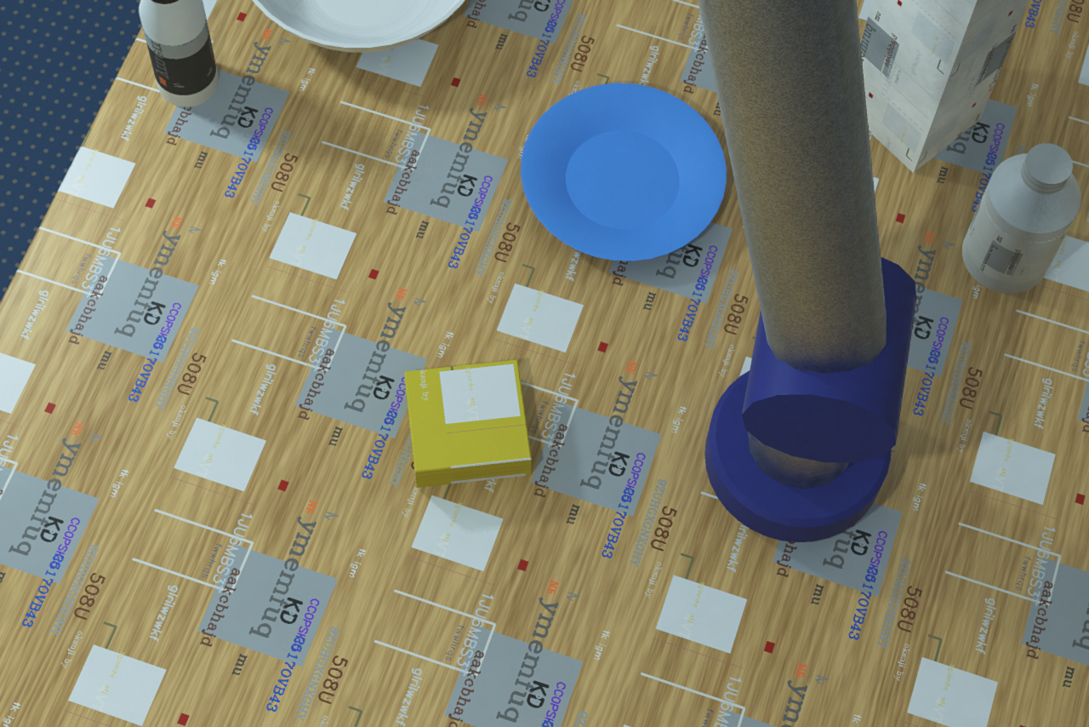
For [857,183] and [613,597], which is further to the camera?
[613,597]

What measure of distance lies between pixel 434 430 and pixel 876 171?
0.37 meters

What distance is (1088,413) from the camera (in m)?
1.38

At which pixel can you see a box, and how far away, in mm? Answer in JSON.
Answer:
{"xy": [467, 423], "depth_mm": 1334}

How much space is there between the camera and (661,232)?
1.42m

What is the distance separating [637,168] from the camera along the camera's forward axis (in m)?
1.45

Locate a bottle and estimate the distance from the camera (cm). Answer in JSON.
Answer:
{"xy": [1022, 220], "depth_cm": 133.8}

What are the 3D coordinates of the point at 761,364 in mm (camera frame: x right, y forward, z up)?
(124, 1190, -1)

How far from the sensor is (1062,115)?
147.9cm

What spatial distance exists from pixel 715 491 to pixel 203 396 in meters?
0.34

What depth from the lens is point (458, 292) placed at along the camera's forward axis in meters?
1.41

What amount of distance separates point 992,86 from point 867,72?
0.09m

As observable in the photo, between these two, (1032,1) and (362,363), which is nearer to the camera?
(362,363)

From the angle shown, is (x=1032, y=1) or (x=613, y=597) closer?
(x=613, y=597)

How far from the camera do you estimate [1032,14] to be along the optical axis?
1.52 meters

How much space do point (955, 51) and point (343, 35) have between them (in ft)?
1.43

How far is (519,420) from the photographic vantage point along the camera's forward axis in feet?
4.38

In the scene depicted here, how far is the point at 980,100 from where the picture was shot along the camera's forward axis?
1.44 m

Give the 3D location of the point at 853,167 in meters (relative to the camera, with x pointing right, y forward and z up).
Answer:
(0.149, 1.000, 0.094)
